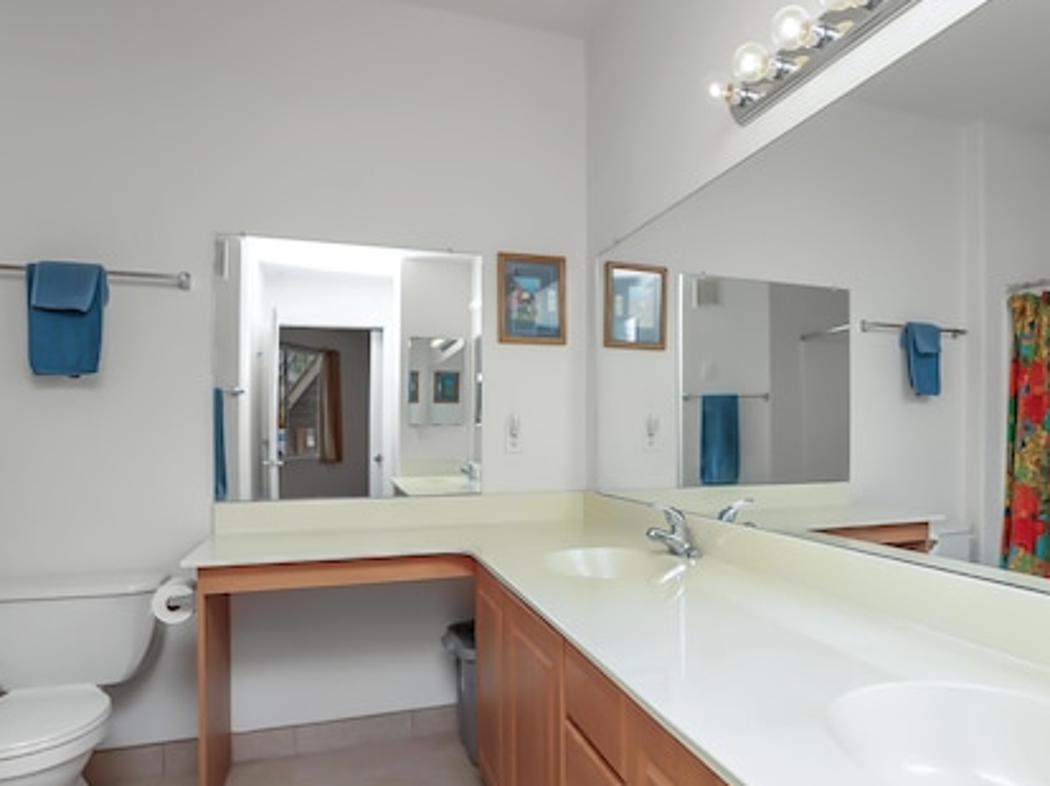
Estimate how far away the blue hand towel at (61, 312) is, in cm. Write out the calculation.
Endpoints: (64, 260), (64, 378)
Actual span ≈ 34.7 cm
Apparent span = 378 − 260 = 118 px
Focal length ≈ 690 px
Depth = focal length × actual span ÷ apparent span = 690 × 34.7 ÷ 118 = 202.9 cm
